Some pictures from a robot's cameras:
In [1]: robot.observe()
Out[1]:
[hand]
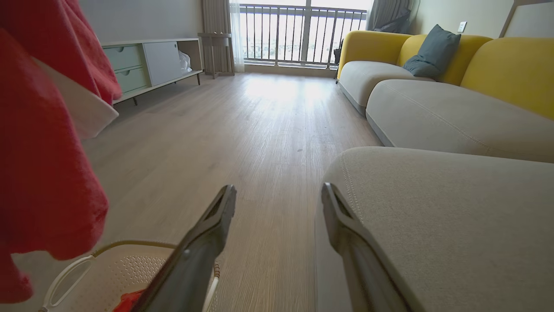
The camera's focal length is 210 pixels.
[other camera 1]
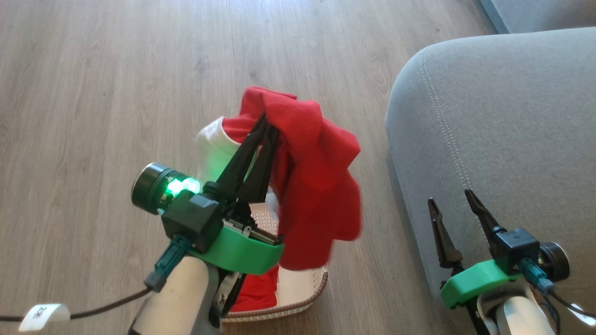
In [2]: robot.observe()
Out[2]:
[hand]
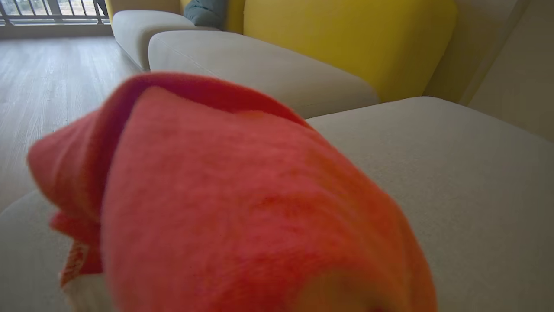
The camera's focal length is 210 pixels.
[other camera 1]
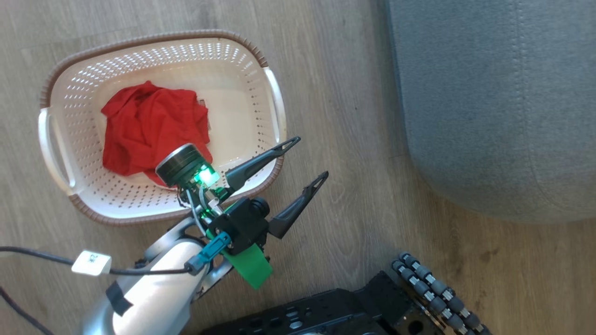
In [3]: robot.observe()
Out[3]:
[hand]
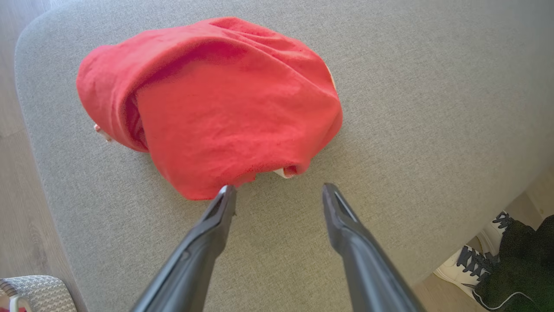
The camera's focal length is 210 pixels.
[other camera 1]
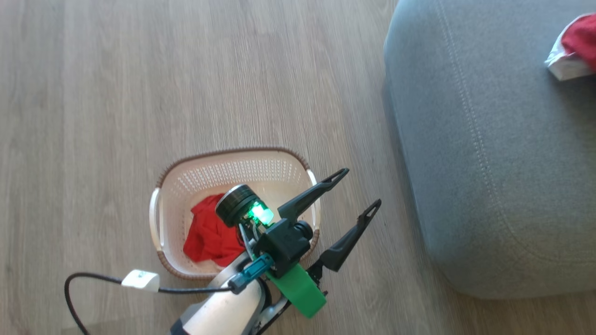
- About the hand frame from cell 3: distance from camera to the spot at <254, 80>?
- The z-distance from the camera to the spot at <254, 80> is 15.4 cm.
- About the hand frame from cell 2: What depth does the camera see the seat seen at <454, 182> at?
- The camera depth at the seat seen at <454, 182> is 24.5 cm.
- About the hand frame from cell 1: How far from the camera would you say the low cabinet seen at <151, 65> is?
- The low cabinet seen at <151, 65> has a depth from the camera of 158.9 cm.
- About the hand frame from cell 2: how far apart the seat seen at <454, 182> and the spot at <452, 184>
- Measured point to point, the seat seen at <454, 182> and the spot at <452, 184> are 0.7 cm apart.
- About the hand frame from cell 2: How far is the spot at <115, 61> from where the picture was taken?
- The estimated depth of the spot at <115, 61> from the camera is 143.8 cm.
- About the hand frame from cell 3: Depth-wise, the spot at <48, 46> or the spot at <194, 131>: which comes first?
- Depth-wise, of the spot at <48, 46> and the spot at <194, 131>, the nearer is the spot at <194, 131>.
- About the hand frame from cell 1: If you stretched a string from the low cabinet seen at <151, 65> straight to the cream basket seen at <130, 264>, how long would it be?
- Straight-line distance, the low cabinet seen at <151, 65> to the cream basket seen at <130, 264>: 156.9 cm.
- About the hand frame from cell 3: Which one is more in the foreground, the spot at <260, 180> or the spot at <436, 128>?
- The nearer to the camera, of the spot at <260, 180> and the spot at <436, 128>, is the spot at <260, 180>.
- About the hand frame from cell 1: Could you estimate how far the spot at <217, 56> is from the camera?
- Along the camera's viewing axis, the spot at <217, 56> is 291.8 cm out.
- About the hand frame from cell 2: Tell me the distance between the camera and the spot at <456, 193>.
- Judging by eye, the spot at <456, 193> is 23.1 cm from the camera.
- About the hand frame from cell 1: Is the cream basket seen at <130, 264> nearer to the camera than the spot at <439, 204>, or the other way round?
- Comparing the spot at <439, 204> and the cream basket seen at <130, 264>, the smaller distance from the camera belongs to the spot at <439, 204>.
